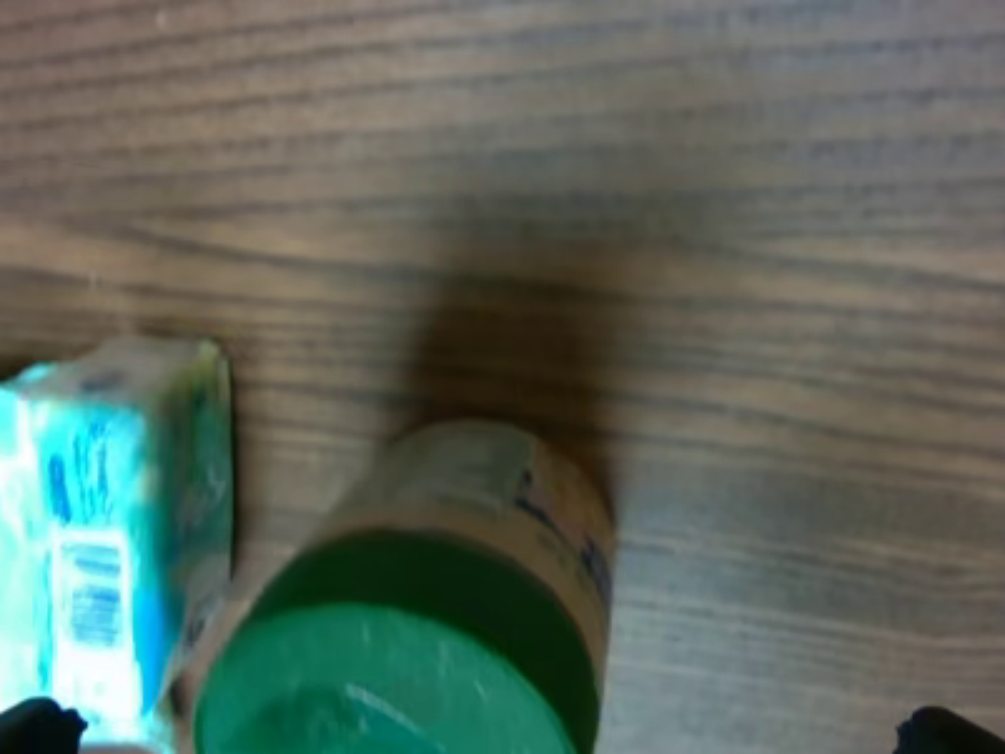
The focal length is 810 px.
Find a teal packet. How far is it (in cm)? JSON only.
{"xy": [38, 487], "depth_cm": 16.1}
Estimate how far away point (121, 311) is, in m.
0.20
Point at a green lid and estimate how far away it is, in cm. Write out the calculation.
Position in the image: (399, 692)
Edges: (196, 715), (595, 715)
Size in pixels = 595 - 196 = 399 px
Real size ≈ 6.5 cm
Distance = focal length * real size / size in pixels = 810 * 6.5 / 399 = 13.2 cm
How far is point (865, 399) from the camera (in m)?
0.18
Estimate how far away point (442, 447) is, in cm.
17.3
